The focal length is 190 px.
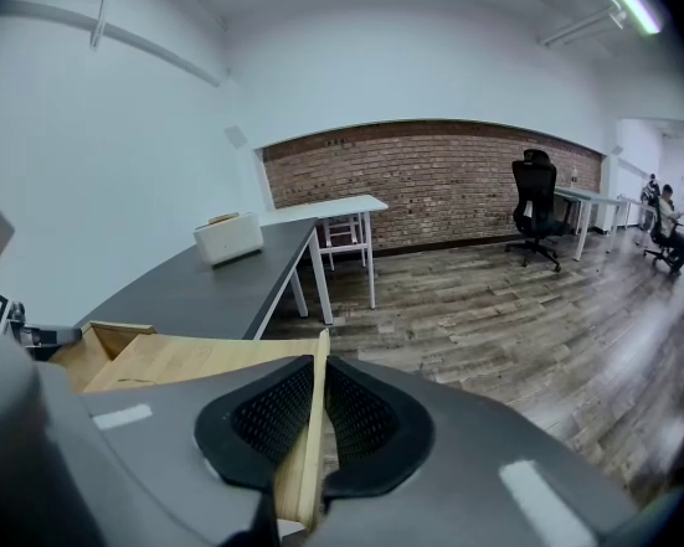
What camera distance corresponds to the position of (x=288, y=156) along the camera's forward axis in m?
1.67

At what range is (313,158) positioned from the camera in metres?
1.68

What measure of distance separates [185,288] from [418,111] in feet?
7.02

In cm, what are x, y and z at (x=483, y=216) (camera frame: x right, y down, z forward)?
(166.5, -65.6, 189.7)

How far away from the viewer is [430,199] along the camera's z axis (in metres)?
1.85

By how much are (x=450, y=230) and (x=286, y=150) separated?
1971 mm

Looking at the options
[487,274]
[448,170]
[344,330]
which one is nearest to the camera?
[344,330]

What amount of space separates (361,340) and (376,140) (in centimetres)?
178.1

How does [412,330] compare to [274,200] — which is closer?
[412,330]

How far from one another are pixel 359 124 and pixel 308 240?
4.796 ft

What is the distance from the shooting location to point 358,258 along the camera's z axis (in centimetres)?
218.0

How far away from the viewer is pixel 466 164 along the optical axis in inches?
65.25

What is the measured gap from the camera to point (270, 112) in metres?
1.35

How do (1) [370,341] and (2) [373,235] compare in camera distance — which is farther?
(2) [373,235]

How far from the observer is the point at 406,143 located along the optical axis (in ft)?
5.26

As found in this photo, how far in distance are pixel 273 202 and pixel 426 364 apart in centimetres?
198.0

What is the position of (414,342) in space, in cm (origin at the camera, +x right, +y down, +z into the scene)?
(42.5, 40.5, 104.0)

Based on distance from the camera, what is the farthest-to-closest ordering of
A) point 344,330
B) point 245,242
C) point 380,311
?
point 380,311, point 344,330, point 245,242

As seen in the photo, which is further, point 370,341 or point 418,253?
point 418,253

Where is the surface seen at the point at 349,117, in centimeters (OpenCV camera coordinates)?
(9.5, -141.1, 140.6)

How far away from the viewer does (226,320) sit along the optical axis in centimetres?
27.5

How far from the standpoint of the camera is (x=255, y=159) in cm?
153.6

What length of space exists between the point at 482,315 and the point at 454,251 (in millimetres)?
1085
